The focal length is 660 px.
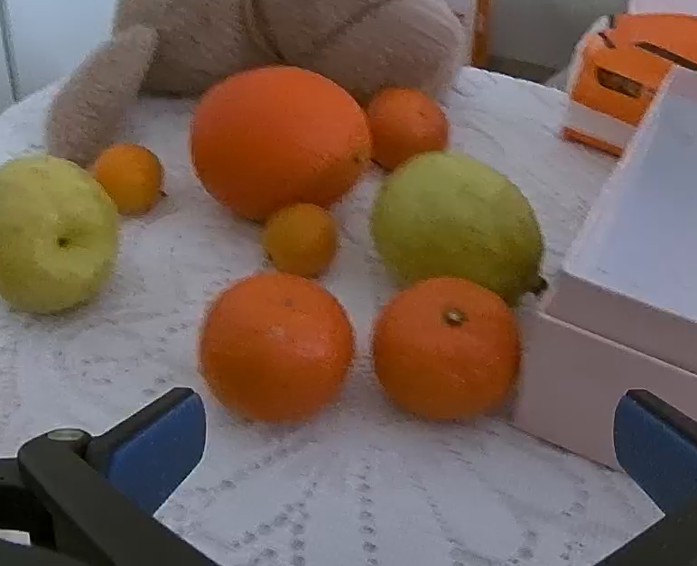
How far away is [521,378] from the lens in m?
0.201

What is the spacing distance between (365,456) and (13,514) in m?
0.139

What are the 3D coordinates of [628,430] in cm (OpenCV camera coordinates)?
(5.4, 2.9, 12.0)

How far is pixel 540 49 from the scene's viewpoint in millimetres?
1602

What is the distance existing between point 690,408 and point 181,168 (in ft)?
0.875

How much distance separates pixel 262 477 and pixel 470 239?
0.105 m

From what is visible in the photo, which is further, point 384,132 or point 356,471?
point 384,132

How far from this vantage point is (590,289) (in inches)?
6.67

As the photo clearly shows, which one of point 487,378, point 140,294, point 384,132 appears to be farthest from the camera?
point 384,132

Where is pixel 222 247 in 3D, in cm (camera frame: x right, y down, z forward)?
(-5.4, -1.5, 28.7)

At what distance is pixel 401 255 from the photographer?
242mm

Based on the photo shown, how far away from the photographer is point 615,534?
0.599 feet

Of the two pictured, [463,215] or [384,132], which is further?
[384,132]

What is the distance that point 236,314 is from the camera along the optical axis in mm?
199

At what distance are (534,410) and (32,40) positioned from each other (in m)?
0.662

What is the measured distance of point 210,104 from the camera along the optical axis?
27.6 cm

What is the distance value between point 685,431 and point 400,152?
0.240 m

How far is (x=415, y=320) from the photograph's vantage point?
20.5cm

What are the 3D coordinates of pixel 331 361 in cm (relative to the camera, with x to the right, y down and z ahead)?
(-0.5, 2.4, 20.2)

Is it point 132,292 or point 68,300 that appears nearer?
point 68,300

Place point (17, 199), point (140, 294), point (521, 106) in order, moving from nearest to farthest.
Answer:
1. point (17, 199)
2. point (140, 294)
3. point (521, 106)

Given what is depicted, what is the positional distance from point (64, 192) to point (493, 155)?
224 millimetres

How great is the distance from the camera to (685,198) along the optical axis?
32.1cm
